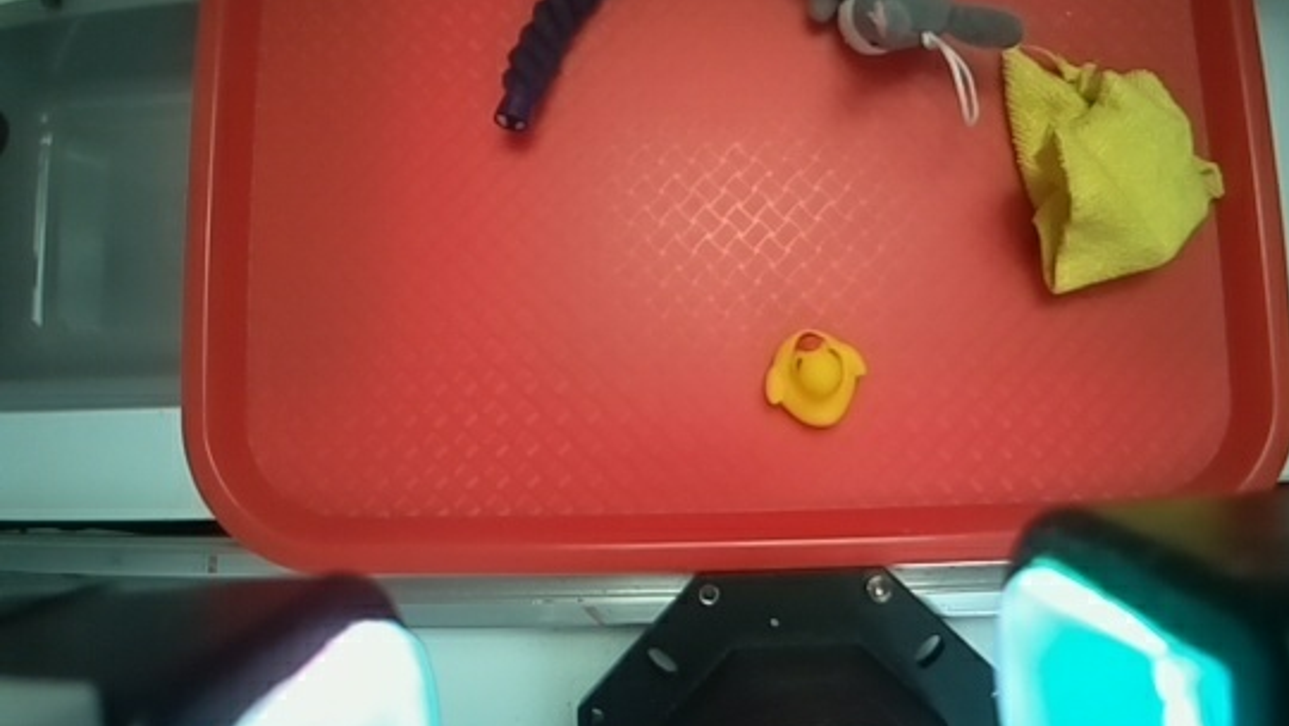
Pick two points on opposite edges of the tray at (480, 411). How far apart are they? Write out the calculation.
True size ~ 39.7 cm
Edges: (191, 186), (1272, 169)
Size in pixels = sqrt((1272 - 191)**2 + (186 - 169)**2) = 1081 px
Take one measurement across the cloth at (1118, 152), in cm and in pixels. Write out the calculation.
True size ~ 6.7 cm
Edges: (1019, 175), (1191, 136)
Size in pixels = sqrt((1191 - 1019)**2 + (175 - 136)**2) = 176 px
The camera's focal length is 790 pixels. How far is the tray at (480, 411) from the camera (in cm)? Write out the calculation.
Distance = focal length * true size / size in pixels = 790 * 39.7 / 1081 = 29.0 cm
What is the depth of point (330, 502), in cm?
27.9
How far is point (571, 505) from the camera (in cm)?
27.9
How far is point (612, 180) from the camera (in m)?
0.290
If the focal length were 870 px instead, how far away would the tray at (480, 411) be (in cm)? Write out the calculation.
Distance = focal length * true size / size in pixels = 870 * 39.7 / 1081 = 32.0 cm
